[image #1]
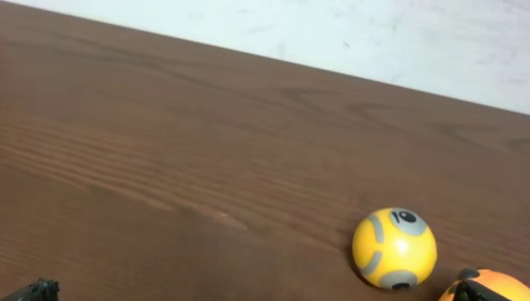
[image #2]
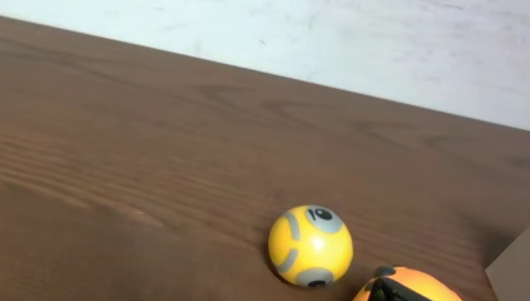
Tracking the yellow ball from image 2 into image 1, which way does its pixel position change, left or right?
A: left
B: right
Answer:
B
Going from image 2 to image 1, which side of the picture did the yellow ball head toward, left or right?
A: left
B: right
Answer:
B
